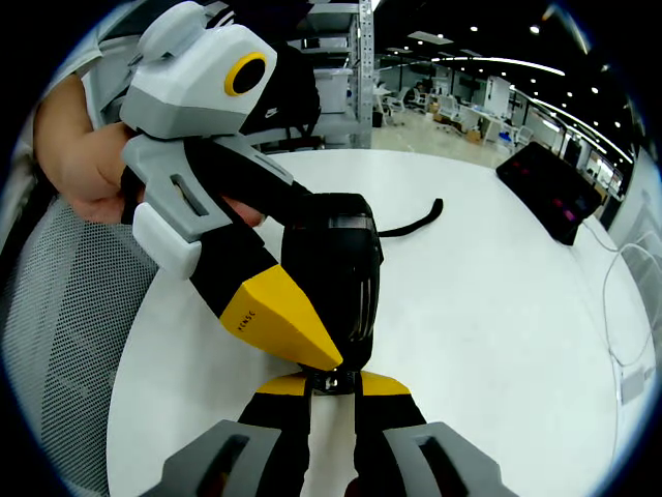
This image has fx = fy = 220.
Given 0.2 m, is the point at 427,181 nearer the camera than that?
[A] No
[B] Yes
A
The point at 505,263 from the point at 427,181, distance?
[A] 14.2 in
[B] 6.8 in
B
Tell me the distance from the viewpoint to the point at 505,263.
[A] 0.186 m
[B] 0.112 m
A
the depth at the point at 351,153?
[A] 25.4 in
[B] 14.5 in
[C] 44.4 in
B
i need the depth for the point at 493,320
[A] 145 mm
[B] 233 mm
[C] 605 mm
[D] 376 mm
A
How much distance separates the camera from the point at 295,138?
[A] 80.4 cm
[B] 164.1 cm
A
